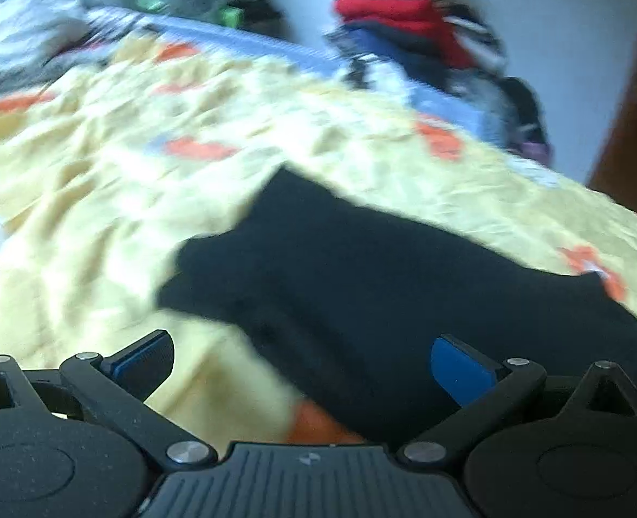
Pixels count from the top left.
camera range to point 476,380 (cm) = 10.6
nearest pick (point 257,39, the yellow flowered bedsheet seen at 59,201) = yellow flowered bedsheet seen at 59,201
